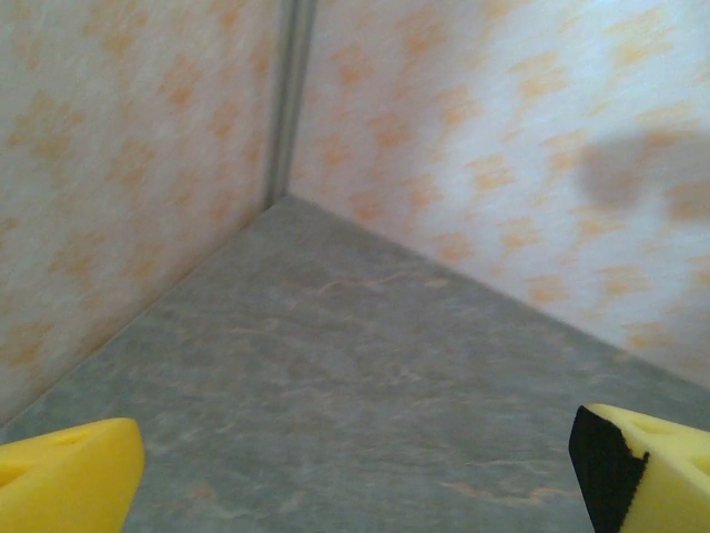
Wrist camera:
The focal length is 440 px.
Query: Please compare pixel [700, 344] and pixel [100, 396] and say which is nearer to the camera.
Result: Pixel [100, 396]
Query: What's the range from the camera to pixel [141, 119] (cm)?
Result: Roughly 39.7 centimetres
Query: Pixel [434, 146] — depth (cm)?
Result: Roughly 56.9 centimetres
